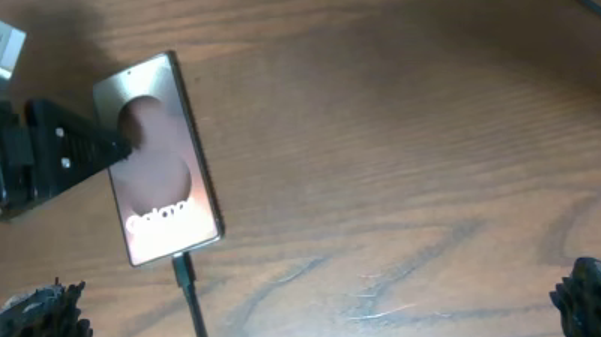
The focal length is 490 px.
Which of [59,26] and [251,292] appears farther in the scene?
[59,26]

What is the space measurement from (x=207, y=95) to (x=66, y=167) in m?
0.13

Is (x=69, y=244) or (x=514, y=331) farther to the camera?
(x=69, y=244)

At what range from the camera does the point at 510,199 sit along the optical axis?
350 millimetres

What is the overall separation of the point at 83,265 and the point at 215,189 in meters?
0.12

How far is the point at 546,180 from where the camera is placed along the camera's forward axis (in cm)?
34.8

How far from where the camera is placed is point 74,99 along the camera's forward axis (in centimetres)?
42.3

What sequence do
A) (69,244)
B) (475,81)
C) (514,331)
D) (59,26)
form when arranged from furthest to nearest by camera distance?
(59,26) → (69,244) → (475,81) → (514,331)

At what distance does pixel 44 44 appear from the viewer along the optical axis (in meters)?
0.44

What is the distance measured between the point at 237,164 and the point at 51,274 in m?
0.17

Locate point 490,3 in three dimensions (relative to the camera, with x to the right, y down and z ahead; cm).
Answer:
(15.2, -13.1, 37.8)

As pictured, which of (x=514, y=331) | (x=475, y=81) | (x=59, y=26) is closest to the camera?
(x=514, y=331)

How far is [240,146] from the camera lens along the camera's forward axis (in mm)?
391

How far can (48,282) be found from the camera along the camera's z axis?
396 mm

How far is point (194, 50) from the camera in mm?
413

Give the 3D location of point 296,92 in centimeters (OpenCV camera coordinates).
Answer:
(-0.4, -6.2, 39.1)

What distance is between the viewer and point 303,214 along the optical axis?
1.224 ft

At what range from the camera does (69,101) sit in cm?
42.3

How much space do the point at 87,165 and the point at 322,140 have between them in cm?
17.1

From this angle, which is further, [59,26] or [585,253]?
[59,26]

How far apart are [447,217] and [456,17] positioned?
160 millimetres

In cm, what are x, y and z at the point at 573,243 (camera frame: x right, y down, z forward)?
(19.0, 5.2, 33.8)

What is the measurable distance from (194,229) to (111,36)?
19.3 centimetres
